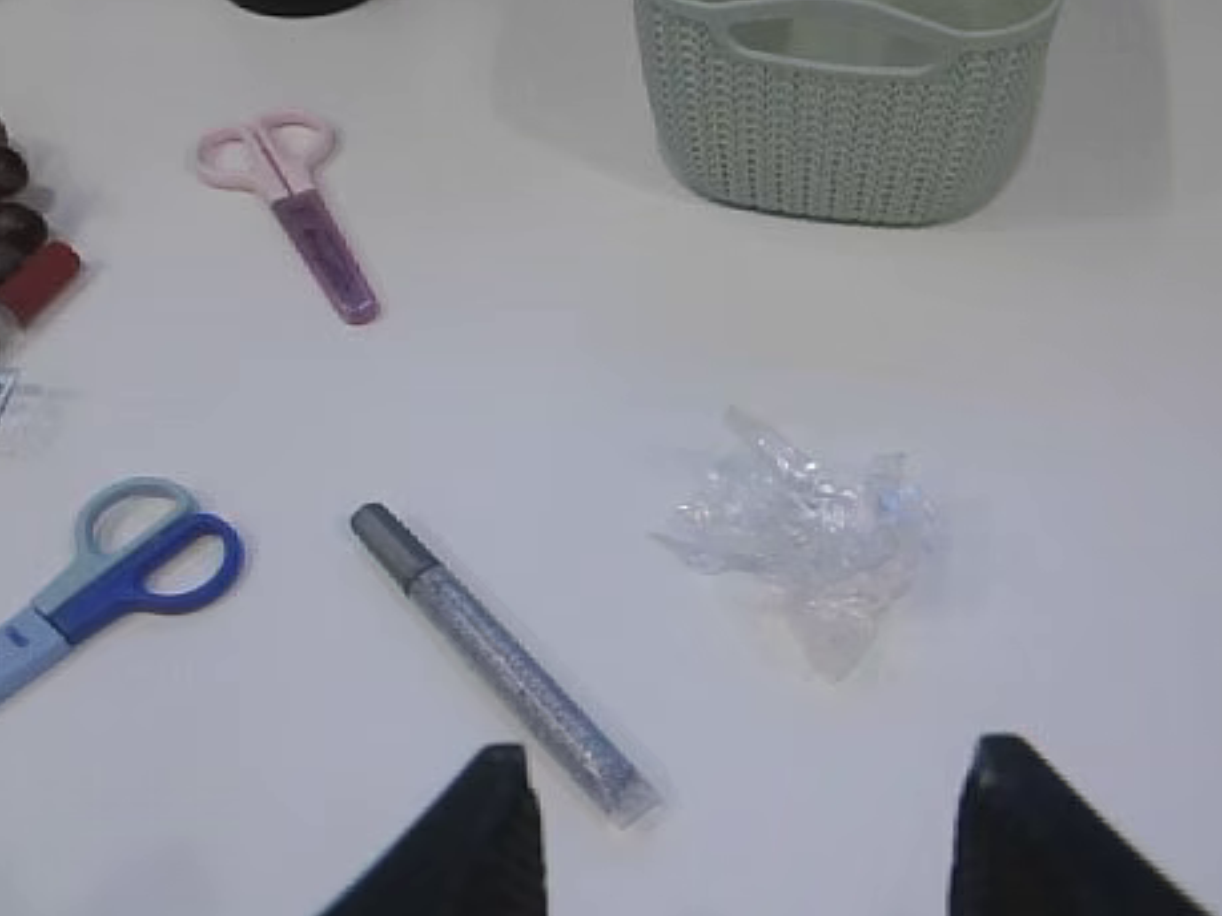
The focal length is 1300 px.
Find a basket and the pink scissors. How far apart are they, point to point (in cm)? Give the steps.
Basket: pixel (842, 62), depth ≈ 45.0 cm
Pink scissors: pixel (246, 155), depth ≈ 51.2 cm
Difference across the image ≈ 22.8 cm
Depth difference = 51.2 − 45.0 = 6.2 cm
Total distance = √(difference across the image² + depth difference²) = √(22.8² + 6.2²) = 23.6 cm
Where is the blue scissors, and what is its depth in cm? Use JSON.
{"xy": [102, 587], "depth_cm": 38.4}
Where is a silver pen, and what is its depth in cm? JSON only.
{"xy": [581, 746], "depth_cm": 35.3}
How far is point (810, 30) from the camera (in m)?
0.449
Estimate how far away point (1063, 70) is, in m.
0.563
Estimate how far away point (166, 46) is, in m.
0.552
